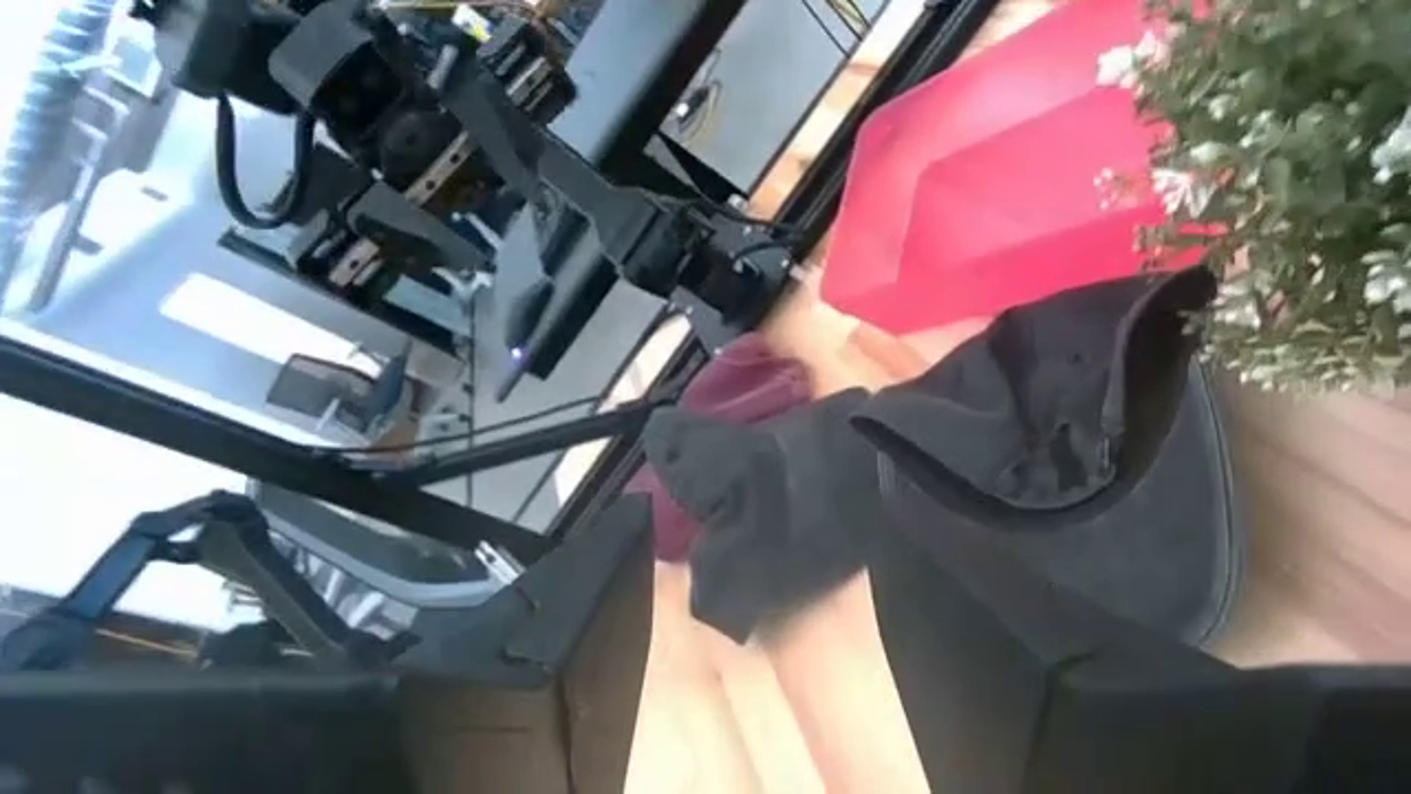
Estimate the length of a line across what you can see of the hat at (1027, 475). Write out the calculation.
Actual size ≈ 16.9 cm
Endpoints: (884, 492), (1224, 453)
Size in pixels = √((1224 − 884)² + (492 − 453)²) = 342 px
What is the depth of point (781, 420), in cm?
55.4
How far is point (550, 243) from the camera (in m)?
1.151
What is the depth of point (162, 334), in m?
4.607
